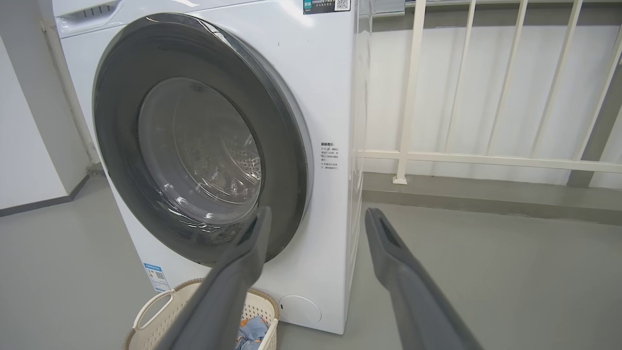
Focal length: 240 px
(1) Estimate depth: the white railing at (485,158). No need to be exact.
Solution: 109 cm
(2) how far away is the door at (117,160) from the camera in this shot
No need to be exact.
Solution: 50 cm
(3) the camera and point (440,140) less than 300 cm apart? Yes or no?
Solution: Yes
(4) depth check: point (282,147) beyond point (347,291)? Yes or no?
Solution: No
